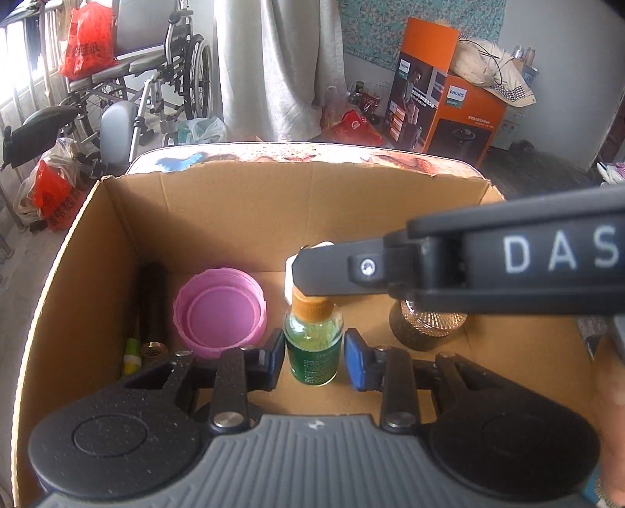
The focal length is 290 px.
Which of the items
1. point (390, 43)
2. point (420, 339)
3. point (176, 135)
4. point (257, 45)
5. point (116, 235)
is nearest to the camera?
point (116, 235)

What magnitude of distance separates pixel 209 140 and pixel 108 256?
1.073 metres

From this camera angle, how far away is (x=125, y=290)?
0.203m

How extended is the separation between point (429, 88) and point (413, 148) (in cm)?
33.4

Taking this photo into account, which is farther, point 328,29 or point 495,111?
point 495,111

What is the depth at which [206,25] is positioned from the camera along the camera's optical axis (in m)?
1.020

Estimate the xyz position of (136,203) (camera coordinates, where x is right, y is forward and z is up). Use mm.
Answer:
(-137, 193, 49)

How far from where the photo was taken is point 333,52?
988 millimetres

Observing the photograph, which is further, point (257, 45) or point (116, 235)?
point (257, 45)

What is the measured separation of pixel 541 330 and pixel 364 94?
1.860m

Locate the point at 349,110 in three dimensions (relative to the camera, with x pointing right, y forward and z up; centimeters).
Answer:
(18.3, 132.3, 79.5)

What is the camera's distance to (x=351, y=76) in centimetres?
156.3

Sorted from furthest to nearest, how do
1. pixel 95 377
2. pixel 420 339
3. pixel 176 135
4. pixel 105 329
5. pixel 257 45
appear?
pixel 176 135 > pixel 257 45 > pixel 420 339 > pixel 105 329 > pixel 95 377

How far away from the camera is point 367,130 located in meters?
1.346

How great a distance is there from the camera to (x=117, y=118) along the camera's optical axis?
0.688m

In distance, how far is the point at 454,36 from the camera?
0.807 metres

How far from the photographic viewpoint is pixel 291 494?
40mm

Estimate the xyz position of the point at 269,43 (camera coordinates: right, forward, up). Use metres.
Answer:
(-0.163, 0.836, 0.822)

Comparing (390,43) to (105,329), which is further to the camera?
(390,43)

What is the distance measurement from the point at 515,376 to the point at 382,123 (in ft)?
5.692

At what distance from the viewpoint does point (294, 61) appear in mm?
952

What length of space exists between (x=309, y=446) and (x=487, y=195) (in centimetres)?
24.8

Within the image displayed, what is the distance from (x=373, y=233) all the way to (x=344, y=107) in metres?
1.299
